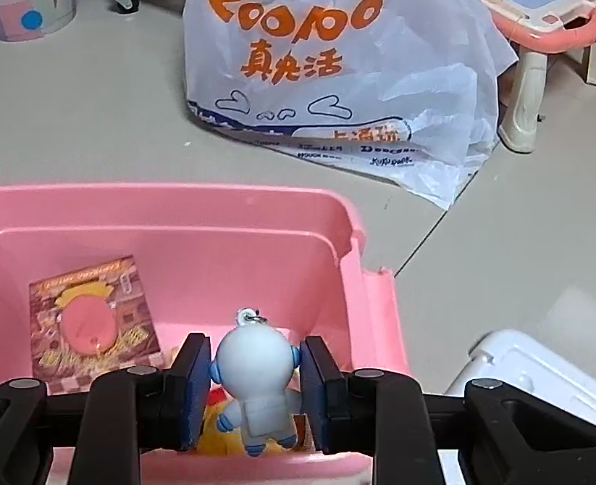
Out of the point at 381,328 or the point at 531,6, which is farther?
the point at 531,6

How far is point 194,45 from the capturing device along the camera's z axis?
0.548 metres

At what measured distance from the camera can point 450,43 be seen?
0.525m

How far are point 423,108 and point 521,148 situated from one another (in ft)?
0.604

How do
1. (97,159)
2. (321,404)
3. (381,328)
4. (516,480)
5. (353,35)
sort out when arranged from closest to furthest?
(516,480)
(321,404)
(381,328)
(353,35)
(97,159)

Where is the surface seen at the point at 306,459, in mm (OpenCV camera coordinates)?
(5, 103, 242)

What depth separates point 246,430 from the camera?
143 millimetres

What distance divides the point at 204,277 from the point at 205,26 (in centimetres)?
28.3

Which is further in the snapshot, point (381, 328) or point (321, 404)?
point (381, 328)

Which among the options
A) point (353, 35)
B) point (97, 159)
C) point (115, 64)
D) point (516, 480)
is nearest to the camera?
point (516, 480)

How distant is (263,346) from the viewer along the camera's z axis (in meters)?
0.142

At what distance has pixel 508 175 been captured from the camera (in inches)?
24.57

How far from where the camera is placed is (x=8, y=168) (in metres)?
0.560

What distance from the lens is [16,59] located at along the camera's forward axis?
702 mm

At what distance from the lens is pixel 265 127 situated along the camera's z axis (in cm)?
57.4

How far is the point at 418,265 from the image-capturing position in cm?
52.7

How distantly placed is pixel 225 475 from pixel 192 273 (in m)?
0.194

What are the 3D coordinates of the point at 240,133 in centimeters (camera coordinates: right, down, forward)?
(-6.5, -12.5, 60.8)

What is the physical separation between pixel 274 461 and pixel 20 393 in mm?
174

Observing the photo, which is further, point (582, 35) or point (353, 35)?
point (582, 35)

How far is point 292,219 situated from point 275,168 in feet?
0.777

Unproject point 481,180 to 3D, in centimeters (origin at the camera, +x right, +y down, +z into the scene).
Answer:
(22.0, -7.2, 61.5)

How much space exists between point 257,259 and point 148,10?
0.613 metres
